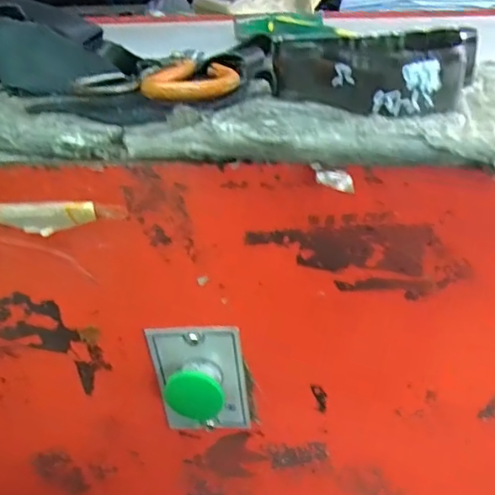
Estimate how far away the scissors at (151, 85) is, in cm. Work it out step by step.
Opposite edges: (30, 101), (239, 88)
Actual size across the view ≈ 13.0 cm
Apparent size = √((239 − 30)² + (101 − 88)²) = 209 px
Focal length ≈ 570 px
Distance from the camera = focal length × actual size ÷ apparent size = 570 × 13.0 ÷ 209 = 35.5 cm
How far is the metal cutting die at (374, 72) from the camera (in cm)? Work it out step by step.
Opposite edges: (273, 85), (470, 71)
Actual size across the view ≈ 12.1 cm
Apparent size = √((470 − 273)² + (85 − 71)²) = 197 px
Distance from the camera = focal length × actual size ÷ apparent size = 570 × 12.1 ÷ 197 = 35.0 cm
